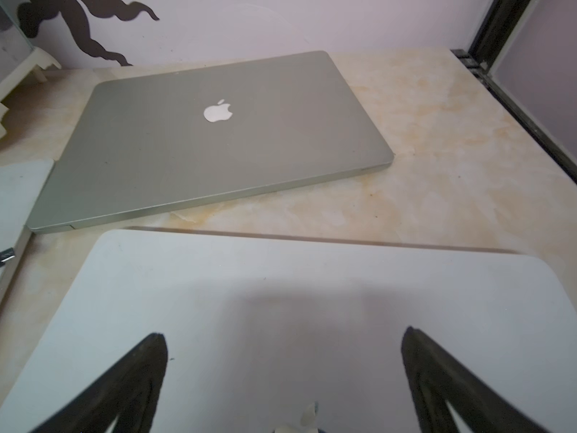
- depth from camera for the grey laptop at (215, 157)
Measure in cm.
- Estimated at 22.6 centimeters.
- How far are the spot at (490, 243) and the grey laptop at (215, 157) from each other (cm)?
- approx 23.3 centimeters
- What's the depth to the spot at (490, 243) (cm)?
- Approximately 18.2 centimeters.
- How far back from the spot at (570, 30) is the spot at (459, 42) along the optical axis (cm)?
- 10.2 centimeters more distance.
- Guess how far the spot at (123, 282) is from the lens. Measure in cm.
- It's 16.4 centimeters away.
